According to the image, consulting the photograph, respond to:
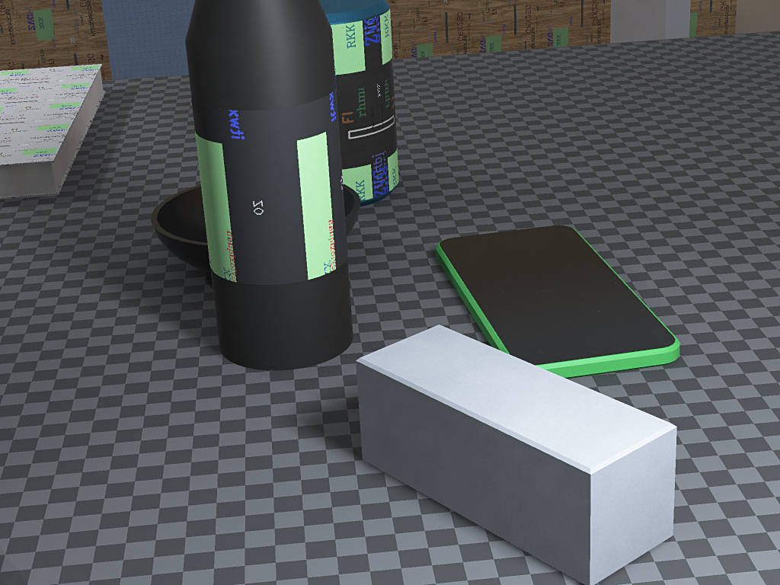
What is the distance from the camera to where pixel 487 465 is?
0.452 meters

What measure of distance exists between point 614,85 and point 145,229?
38.6 centimetres

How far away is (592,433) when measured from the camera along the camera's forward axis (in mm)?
434

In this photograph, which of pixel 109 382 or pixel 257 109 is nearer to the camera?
pixel 257 109

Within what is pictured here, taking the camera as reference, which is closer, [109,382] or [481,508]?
[481,508]

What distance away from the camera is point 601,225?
28.48 inches

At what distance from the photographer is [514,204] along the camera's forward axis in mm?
759

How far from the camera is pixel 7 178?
810 mm

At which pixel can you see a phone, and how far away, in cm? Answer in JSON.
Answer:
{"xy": [554, 302], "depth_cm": 61.5}

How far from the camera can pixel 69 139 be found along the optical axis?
874mm

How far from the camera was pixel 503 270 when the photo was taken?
0.652m

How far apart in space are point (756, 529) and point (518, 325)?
0.166 m

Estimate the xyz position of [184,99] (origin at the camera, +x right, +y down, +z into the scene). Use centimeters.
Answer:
(-15.0, -14.1, 100.0)

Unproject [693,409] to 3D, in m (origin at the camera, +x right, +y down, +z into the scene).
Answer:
(0.119, 0.046, 0.535)

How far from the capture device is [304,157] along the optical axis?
0.552 metres

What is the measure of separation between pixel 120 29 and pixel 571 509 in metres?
3.071

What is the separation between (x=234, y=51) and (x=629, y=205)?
294mm

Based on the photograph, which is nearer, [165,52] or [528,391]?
[528,391]
